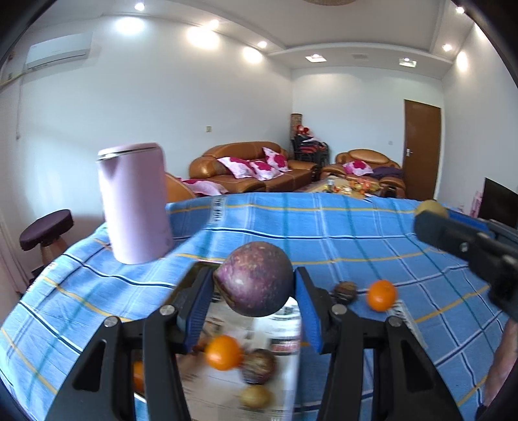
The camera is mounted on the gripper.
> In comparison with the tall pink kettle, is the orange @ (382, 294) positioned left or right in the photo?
Right
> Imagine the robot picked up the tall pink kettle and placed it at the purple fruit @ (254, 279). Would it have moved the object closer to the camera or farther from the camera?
Closer
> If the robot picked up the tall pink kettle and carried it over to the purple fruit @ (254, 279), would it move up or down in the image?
Down
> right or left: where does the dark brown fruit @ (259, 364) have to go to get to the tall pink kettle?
Left
